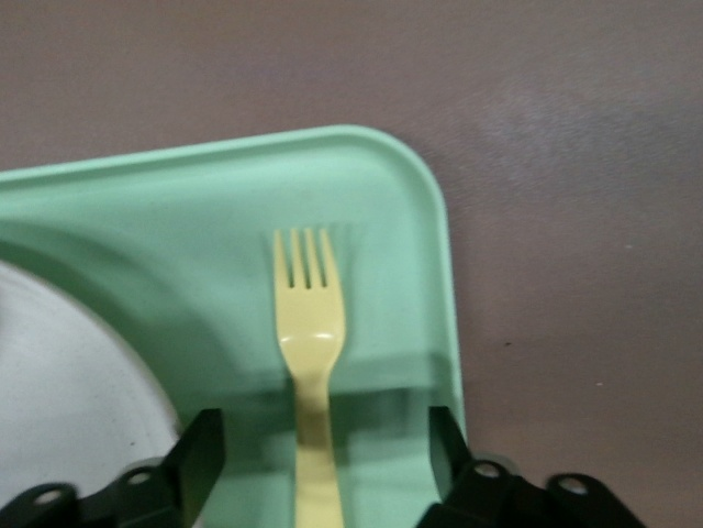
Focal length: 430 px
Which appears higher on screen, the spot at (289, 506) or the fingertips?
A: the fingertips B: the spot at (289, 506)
A

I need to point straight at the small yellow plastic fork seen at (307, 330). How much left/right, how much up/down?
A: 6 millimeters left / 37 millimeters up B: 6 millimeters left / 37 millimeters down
A

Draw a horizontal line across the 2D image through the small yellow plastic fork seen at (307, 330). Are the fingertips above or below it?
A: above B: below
B

